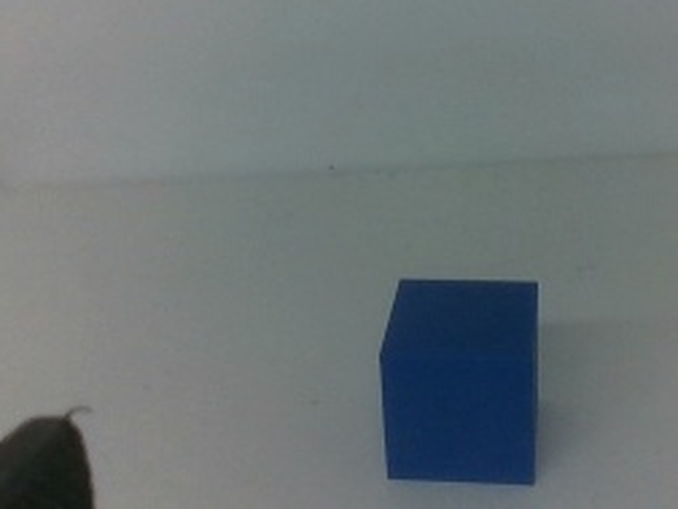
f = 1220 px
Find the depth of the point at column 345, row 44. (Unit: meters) 0.608 m, roughly.
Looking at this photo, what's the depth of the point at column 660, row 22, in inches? 23.4 in.
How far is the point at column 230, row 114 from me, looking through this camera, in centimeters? Roughly 63.0 cm.
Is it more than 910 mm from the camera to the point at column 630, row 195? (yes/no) No
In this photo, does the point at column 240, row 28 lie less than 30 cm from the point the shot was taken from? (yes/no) No
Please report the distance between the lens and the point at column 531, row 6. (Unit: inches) Depth: 23.4 in.
